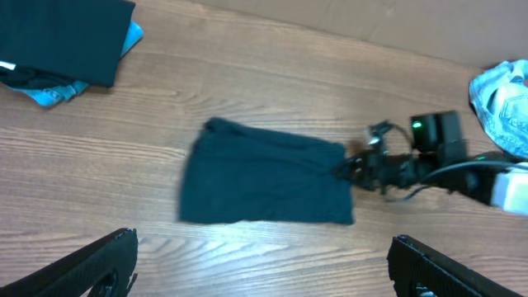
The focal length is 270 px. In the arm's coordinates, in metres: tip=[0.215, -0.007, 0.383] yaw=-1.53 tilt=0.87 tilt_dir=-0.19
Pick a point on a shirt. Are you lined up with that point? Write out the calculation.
Shirt: pixel (264, 181)
Where the gripper would land if lowered vertically: (203, 253)
Error right in the image ~ 0.103 m
Error up in the image ~ 0.129 m
Image right, in the arm's axes = (cos(yaw), sin(yaw)) = (cos(-1.53), sin(-1.53)) = (0.041, -0.999)
Image up, in the arm's axes = (-sin(yaw), cos(yaw)) = (0.999, 0.041)
Move = error right * image right + error up * image up = 0.103 * (0.041, -0.999) + 0.129 * (0.999, 0.041) = (0.133, -0.098) m
Target = tip + move = (0.215, -0.007) + (0.133, -0.098) = (0.348, -0.105) m
Distance to move = sqrt(0.133**2 + (-0.098)**2) = 0.165 m
Lined up (within 0.02 m)? 0.165 >= 0.02, so no
